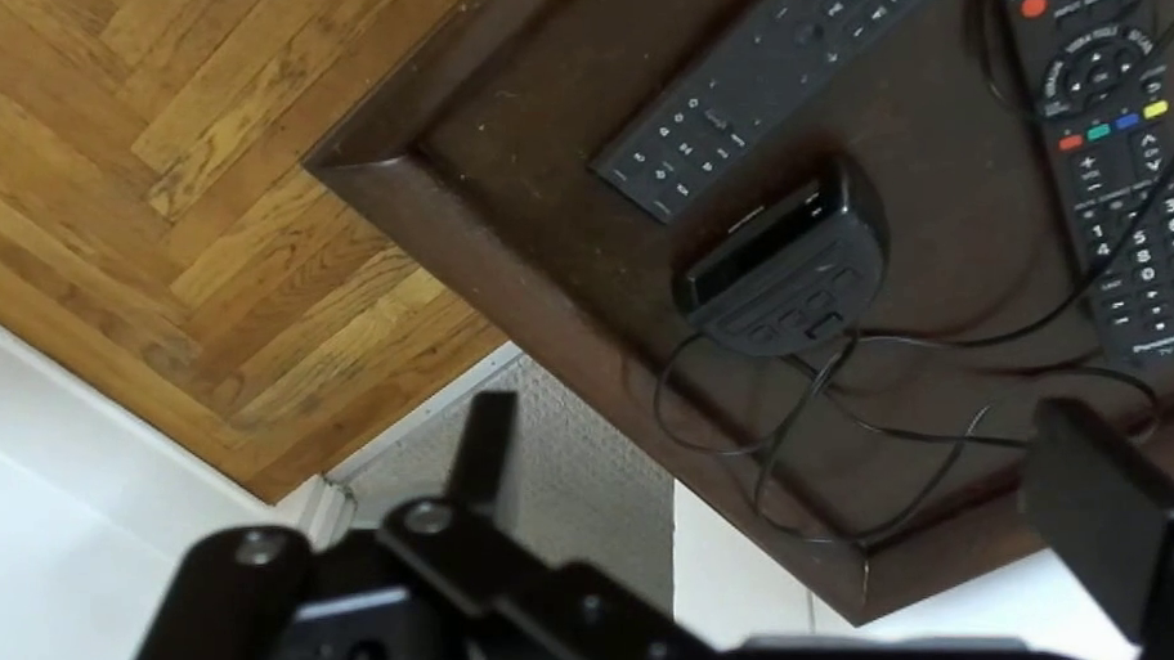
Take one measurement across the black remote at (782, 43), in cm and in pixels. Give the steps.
Actual size ≈ 4.3 cm
Opposite edges: (748, 9), (822, 84)
Size in the image = √((822 - 748)² + (84 - 9)²) = 105 px
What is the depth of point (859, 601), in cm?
57.6
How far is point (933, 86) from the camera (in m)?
0.400
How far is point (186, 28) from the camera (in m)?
1.146
